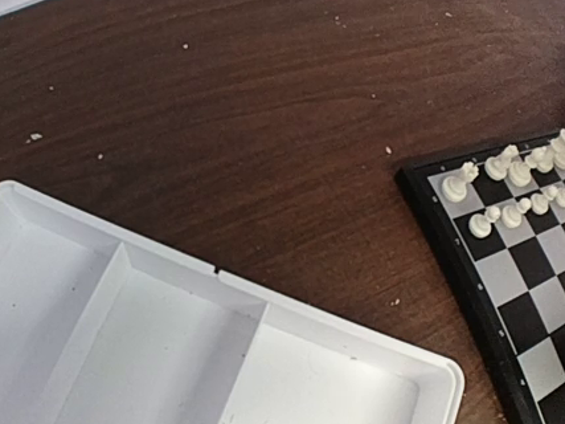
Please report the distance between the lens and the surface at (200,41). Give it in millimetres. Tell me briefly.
Roughly 345 mm.
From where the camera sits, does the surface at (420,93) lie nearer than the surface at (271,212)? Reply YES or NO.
NO
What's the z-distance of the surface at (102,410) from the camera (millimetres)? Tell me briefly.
200 mm or so.
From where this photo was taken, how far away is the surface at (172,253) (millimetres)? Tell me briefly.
The depth is 211 mm.
